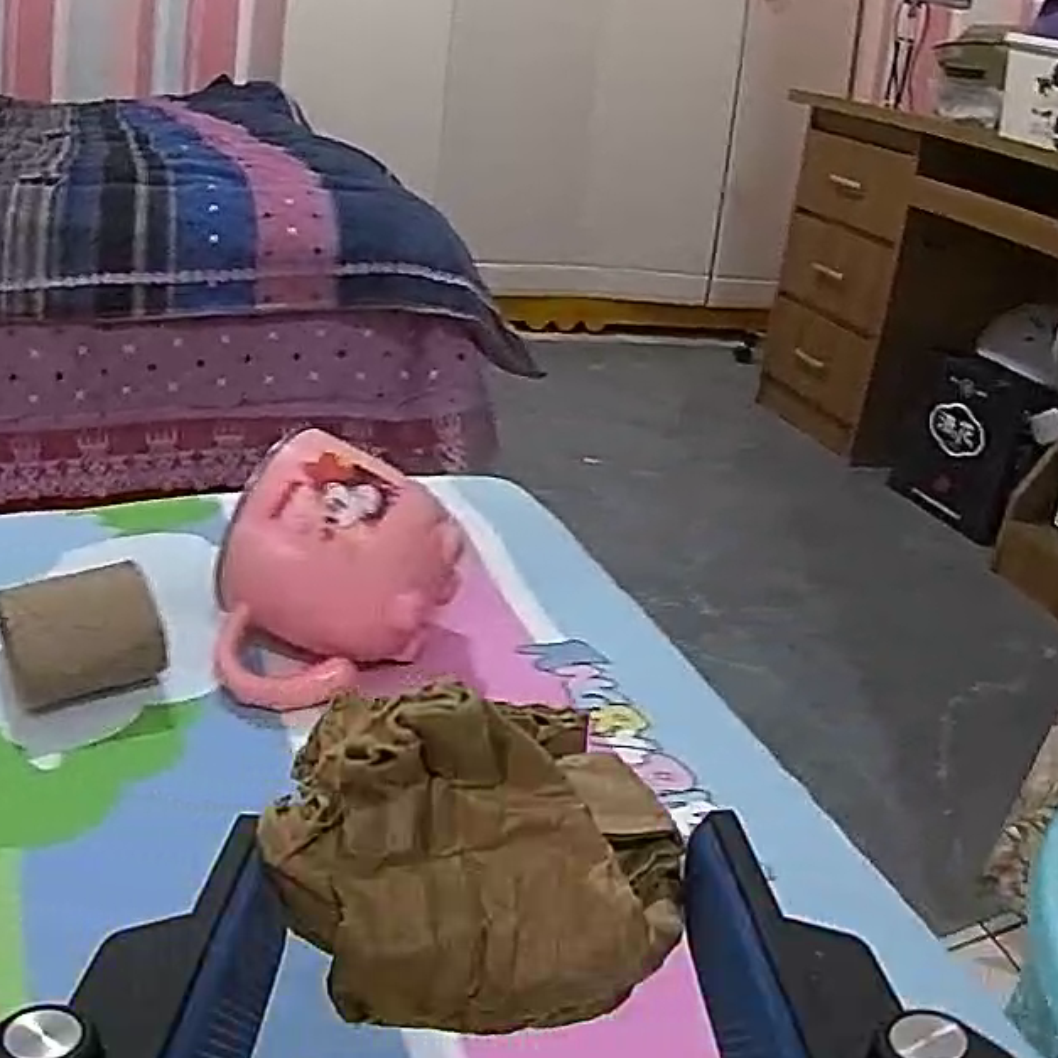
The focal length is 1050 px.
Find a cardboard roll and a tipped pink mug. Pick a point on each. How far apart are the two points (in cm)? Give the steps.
Cardboard roll: pixel (81, 635), depth ~ 34.1 cm
Tipped pink mug: pixel (340, 559), depth ~ 35.9 cm
Difference in the image plane ~ 9.2 cm
Depth difference = 35.9 - 34.1 = 1.8 cm
Straight-line distance = sqrt(difference in the image plane**2 + depth difference**2) = sqrt(9.2**2 + 1.8**2) = 9.4 cm
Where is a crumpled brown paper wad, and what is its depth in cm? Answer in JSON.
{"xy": [483, 896], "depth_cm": 10.4}
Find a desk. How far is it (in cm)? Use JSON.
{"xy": [905, 255], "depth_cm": 185.7}
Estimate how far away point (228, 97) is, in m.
2.23
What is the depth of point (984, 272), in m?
1.88
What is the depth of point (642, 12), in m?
2.34
